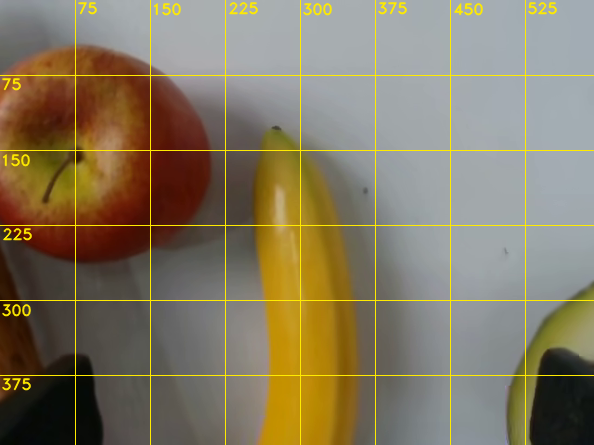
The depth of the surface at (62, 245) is 0.190m.
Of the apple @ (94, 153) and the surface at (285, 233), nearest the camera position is the apple @ (94, 153).
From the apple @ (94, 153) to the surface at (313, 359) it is 0.107m.
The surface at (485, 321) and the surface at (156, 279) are 0.156m apart.
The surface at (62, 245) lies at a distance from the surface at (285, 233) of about 0.077m.
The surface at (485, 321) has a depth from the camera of 0.262m.
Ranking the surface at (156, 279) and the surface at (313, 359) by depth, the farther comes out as the surface at (156, 279).
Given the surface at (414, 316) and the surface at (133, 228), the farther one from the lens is the surface at (414, 316).
